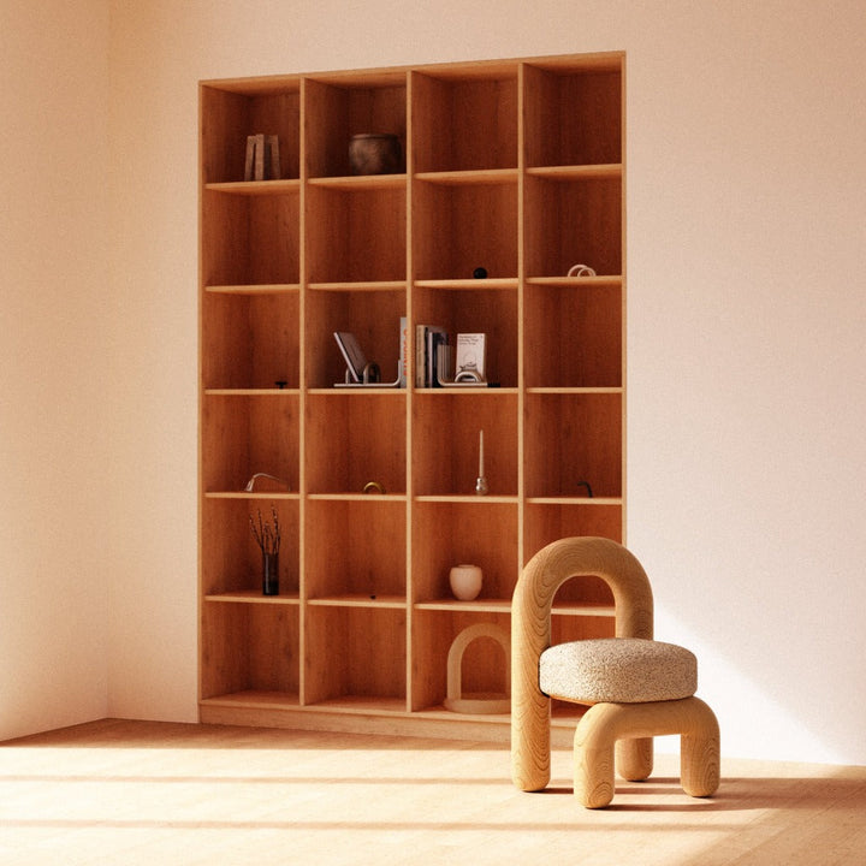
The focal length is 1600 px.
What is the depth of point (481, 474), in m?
6.652
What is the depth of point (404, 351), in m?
6.699
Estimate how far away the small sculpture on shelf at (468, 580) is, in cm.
673.4
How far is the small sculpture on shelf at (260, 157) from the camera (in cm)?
700.8
